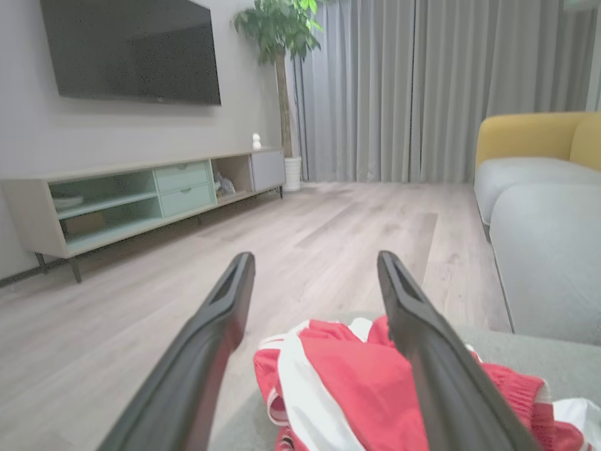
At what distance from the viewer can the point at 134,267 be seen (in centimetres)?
163.7

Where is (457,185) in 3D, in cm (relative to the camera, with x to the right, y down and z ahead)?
(161.8, -40.9, 308.0)

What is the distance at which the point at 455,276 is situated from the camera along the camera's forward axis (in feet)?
4.12

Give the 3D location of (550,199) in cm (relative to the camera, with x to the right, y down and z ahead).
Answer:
(83.6, -8.8, 96.9)

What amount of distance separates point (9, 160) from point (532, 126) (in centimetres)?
323.8

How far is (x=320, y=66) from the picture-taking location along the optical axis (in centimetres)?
360.5

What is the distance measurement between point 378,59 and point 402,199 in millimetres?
1704

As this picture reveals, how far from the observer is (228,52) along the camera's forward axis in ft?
8.94

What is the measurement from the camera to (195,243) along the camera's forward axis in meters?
1.93

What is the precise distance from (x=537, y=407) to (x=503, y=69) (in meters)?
3.64

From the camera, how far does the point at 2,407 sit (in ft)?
2.54

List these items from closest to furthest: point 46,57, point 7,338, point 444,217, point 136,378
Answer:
point 136,378 → point 7,338 → point 46,57 → point 444,217

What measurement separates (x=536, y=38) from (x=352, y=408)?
3.79m

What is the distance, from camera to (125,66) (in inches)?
73.01

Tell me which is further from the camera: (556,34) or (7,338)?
(556,34)

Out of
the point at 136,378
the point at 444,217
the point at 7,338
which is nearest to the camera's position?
the point at 136,378

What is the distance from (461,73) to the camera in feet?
9.94

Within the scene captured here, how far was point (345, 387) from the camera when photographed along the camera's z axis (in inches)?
6.80

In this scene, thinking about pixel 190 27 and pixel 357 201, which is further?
pixel 357 201

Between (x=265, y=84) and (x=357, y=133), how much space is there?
1155 millimetres

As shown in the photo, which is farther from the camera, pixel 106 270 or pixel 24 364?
pixel 106 270

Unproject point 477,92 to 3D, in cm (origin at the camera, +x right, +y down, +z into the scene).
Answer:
(177.3, -133.9, 300.5)

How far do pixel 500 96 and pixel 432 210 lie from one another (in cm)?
166.1
